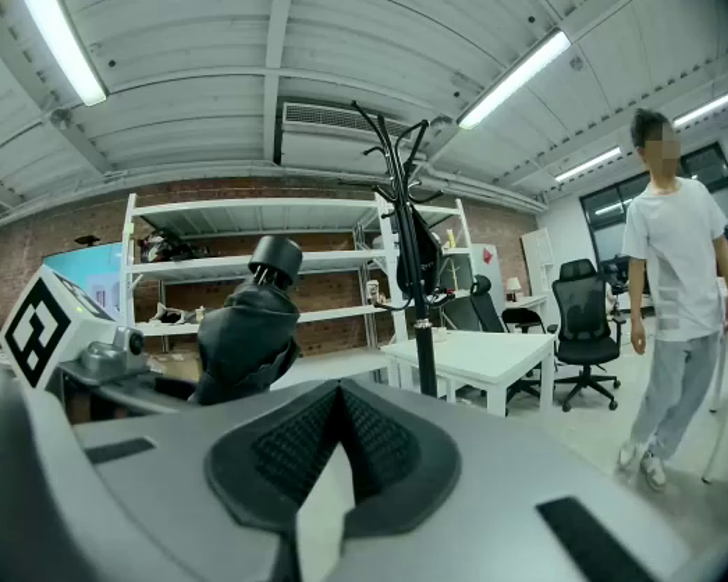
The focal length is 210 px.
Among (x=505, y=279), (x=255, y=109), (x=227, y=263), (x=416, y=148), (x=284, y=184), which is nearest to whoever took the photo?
(x=416, y=148)

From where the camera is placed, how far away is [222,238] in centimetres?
167.7

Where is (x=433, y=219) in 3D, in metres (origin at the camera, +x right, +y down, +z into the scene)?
(0.756, -0.762, 2.141)

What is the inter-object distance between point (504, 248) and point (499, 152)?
1.626m

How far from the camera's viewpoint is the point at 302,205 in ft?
4.582

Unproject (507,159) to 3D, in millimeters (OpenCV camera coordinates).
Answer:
(2278, -1998, 2609)

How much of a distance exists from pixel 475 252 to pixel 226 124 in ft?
9.209

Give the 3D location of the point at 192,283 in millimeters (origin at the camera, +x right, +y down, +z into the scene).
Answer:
(-1549, -53, 1556)

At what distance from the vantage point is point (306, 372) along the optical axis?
1457 mm

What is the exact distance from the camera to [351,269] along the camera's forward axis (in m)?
2.158

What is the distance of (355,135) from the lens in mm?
1704

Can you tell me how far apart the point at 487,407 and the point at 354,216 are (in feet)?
5.635

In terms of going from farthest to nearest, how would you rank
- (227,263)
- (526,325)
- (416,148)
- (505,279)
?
(505,279)
(526,325)
(227,263)
(416,148)

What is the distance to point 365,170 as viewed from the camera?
2181 millimetres

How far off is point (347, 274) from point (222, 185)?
5.302 feet

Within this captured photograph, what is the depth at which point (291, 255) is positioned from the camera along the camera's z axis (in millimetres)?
160

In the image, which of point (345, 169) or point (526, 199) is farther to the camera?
point (526, 199)

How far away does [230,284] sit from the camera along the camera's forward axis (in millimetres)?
1701

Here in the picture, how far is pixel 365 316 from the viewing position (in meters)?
2.125

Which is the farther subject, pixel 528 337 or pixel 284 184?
pixel 284 184

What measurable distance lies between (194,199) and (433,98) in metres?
2.568

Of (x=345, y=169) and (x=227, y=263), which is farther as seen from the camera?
(x=345, y=169)

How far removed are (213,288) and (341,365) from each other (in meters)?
1.332
